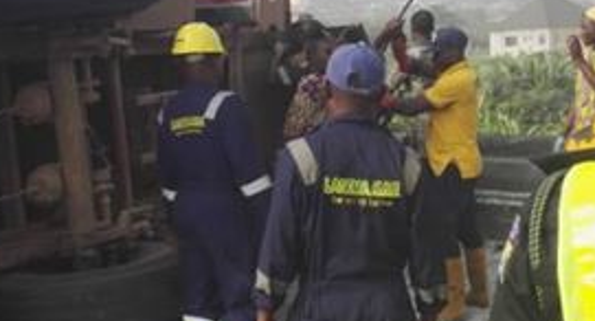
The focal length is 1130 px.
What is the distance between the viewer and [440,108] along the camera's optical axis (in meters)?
6.49

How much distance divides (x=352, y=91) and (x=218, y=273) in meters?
1.89

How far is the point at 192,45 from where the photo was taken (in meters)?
5.38

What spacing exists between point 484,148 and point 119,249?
186 inches

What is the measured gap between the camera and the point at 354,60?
3.80m

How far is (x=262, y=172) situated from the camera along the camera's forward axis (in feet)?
17.8

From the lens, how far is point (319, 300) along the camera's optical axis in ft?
12.2

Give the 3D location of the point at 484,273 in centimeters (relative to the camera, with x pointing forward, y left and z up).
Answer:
(698, -116, -70)

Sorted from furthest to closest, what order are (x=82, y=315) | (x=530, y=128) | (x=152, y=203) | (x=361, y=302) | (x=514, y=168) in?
(x=530, y=128) → (x=514, y=168) → (x=152, y=203) → (x=82, y=315) → (x=361, y=302)

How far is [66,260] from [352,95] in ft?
8.98

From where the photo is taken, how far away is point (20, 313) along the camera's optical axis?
537 centimetres

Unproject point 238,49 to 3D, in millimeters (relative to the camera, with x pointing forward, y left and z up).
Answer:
(7305, 380, 712)

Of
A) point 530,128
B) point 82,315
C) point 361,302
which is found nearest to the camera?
point 361,302

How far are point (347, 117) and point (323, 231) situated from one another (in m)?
0.40

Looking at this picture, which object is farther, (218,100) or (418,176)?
(218,100)

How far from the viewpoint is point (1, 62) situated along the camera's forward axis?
5.71 meters

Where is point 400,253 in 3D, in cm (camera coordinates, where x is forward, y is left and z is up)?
(381, -35, -31)

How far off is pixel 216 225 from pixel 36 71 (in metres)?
1.50

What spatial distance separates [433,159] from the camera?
654cm

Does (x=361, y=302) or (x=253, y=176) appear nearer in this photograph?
(x=361, y=302)

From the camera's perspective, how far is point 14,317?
5398 mm

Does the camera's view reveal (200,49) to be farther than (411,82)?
No

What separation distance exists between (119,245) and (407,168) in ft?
8.75
